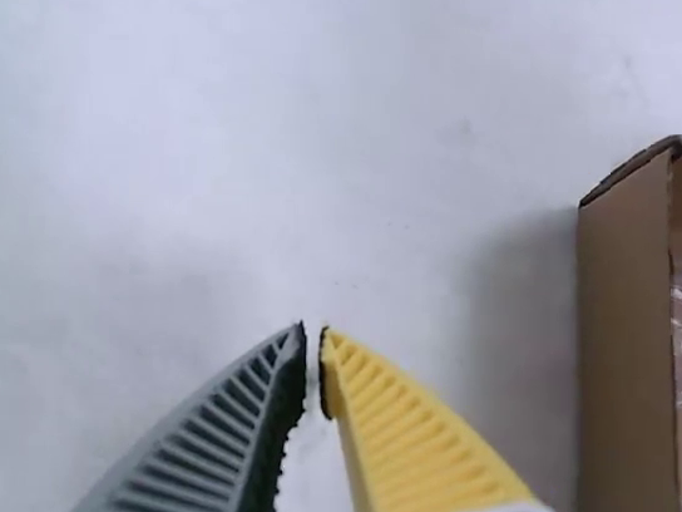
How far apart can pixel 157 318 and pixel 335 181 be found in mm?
68

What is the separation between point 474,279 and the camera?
17.6 cm

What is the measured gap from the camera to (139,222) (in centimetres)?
17.3

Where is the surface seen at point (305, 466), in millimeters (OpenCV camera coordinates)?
(-10, 59, 159)

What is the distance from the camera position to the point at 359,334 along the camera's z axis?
0.169 meters

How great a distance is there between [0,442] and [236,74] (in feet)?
0.421

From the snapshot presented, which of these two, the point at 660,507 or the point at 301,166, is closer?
the point at 660,507

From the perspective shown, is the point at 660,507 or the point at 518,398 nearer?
the point at 660,507

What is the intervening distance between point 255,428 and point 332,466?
0.228ft

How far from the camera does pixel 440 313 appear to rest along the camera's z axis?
17.3 centimetres

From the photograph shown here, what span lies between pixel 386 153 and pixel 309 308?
0.057 metres

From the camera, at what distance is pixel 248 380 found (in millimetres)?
112

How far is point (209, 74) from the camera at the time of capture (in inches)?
7.35

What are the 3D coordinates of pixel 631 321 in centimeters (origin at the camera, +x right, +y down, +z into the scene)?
(7.4, 1.7, 14.4)

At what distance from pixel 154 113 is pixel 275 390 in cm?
11.3

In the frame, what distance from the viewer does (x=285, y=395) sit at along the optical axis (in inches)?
4.39

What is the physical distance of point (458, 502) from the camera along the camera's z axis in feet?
0.269

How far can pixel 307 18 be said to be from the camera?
194 millimetres

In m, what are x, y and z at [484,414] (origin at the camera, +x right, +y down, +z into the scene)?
(0.042, 0.047, 0.166)

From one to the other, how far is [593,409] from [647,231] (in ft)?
0.175

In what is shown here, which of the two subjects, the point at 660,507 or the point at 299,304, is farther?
the point at 299,304
